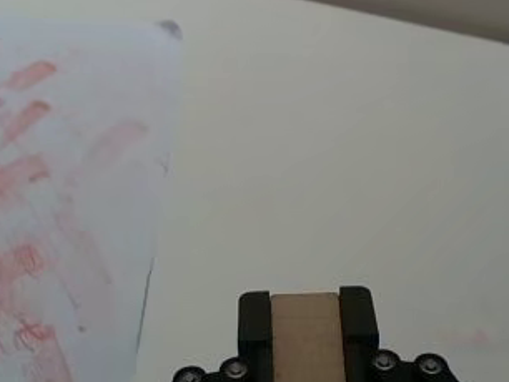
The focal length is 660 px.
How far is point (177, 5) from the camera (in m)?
0.331
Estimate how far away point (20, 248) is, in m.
0.232
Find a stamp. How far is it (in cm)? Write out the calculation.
Location: (310, 367)
Edge pixels: (274, 369), (344, 367)
Size in the image = sqrt((344 - 274)**2 + (369 - 367)**2) = 70 px
Real size ~ 1.6 cm
Depth = focal length * real size / size in the image = 660 * 1.6 / 70 = 15.1 cm
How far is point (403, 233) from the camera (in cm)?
25.9
